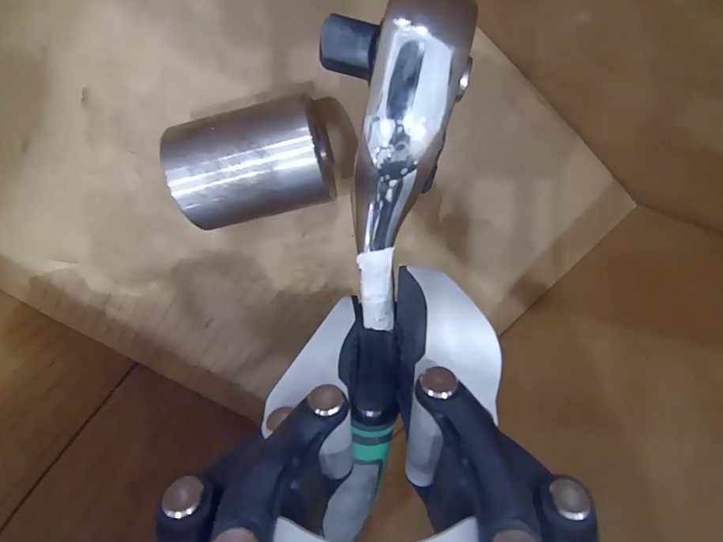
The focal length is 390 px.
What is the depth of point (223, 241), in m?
0.17
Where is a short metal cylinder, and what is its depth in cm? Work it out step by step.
Pixel: (255, 161)
Edge pixels: (234, 111), (261, 216)
Size in pixels = sqrt((261 - 234)**2 + (216 - 111)**2) = 108 px
True size ~ 3.8 cm
Depth = focal length * true size / size in pixels = 390 * 3.8 / 108 = 13.7 cm
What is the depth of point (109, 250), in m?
0.17
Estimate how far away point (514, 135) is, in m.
0.16
